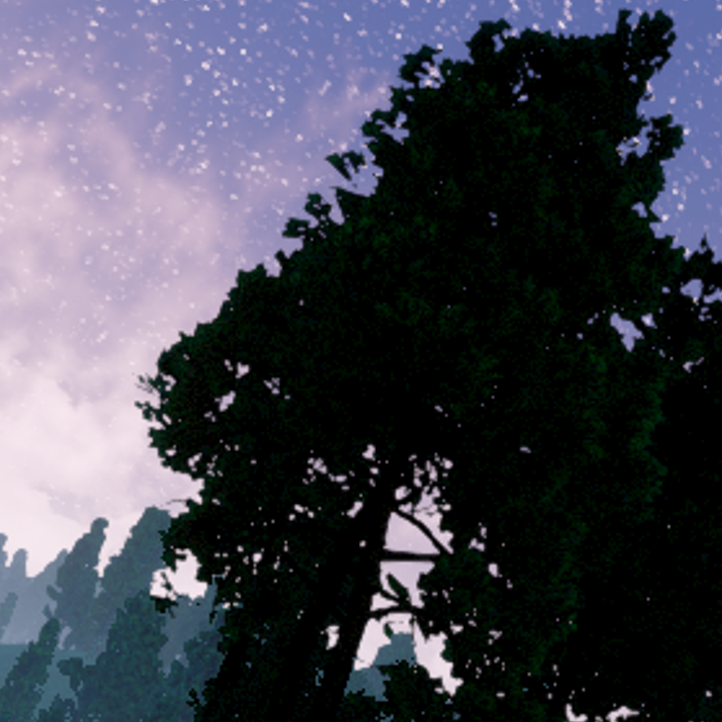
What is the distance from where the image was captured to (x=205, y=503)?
51.6 ft

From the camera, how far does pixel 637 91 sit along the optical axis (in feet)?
76.9

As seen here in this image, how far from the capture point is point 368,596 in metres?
13.9

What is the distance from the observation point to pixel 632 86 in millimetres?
23905

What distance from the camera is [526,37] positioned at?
19121mm
